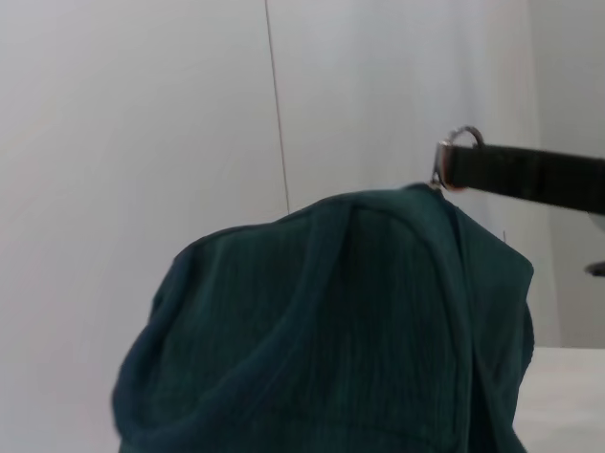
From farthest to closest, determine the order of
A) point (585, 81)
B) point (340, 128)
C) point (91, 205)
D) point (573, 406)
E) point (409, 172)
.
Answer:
1. point (585, 81)
2. point (409, 172)
3. point (340, 128)
4. point (573, 406)
5. point (91, 205)

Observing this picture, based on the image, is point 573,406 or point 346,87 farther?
point 346,87

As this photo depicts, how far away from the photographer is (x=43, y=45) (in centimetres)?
46.4

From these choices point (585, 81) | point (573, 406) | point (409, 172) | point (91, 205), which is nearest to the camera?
point (91, 205)

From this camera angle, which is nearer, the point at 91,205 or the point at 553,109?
the point at 91,205

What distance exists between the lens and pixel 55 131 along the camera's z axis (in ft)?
1.53

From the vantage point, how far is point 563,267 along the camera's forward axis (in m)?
1.58

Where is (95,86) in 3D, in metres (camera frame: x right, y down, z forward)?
(-0.176, -0.120, 0.498)

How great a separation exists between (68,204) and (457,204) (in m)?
0.77

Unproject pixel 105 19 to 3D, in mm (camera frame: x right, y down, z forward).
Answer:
(-172, -181, 512)

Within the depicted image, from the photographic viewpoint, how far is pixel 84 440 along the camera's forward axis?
18.38 inches

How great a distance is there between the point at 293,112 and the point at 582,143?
1.12m

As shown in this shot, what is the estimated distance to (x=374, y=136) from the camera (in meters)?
0.87

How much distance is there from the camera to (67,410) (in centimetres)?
45.6

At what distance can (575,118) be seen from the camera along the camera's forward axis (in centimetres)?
155.4

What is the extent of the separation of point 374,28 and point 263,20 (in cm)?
26.5

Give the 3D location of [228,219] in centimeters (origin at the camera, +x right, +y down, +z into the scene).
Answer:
(-7.8, -0.8, 61.2)

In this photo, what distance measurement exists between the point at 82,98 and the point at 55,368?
22.0cm

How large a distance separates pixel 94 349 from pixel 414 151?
640 mm

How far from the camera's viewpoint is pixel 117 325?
1.629 feet

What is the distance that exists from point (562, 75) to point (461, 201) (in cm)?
70.6

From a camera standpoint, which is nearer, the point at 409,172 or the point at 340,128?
the point at 340,128

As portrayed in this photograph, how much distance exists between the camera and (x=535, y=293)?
1.43 meters
